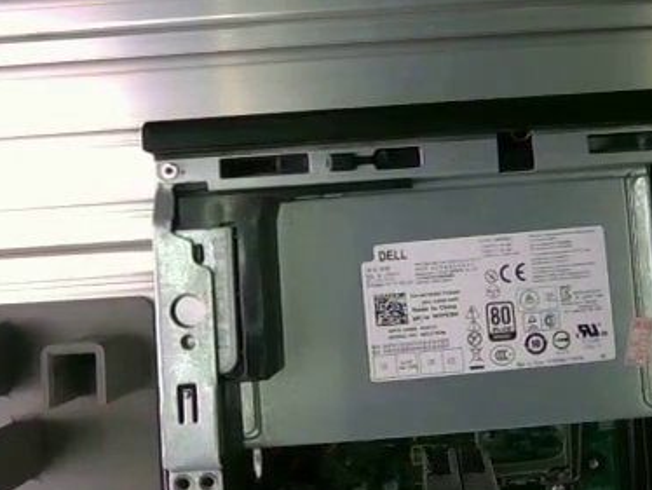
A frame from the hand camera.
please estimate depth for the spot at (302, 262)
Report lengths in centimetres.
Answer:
21.8 cm
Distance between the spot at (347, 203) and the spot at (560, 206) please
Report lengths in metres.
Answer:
0.067 m
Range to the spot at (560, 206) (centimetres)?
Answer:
21.0 cm
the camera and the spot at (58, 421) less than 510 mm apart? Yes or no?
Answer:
yes
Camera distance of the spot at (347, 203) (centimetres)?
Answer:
21.6 cm
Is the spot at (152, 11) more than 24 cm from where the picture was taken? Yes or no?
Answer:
yes
